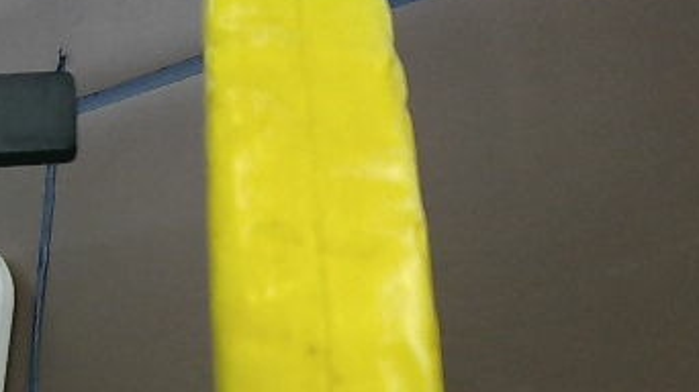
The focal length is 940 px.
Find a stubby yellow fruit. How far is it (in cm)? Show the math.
Pixel: (321, 288)
Endpoints: (211, 267), (425, 254)
Size in pixels = √((425 - 211)² + (267 - 254)²) = 214 px
Actual size ≈ 2.7 cm
Distance from the camera = focal length × actual size / size in pixels = 940 × 2.7 / 214 = 11.9 cm
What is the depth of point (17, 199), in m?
0.560
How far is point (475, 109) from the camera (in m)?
0.352
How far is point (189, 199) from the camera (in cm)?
45.3
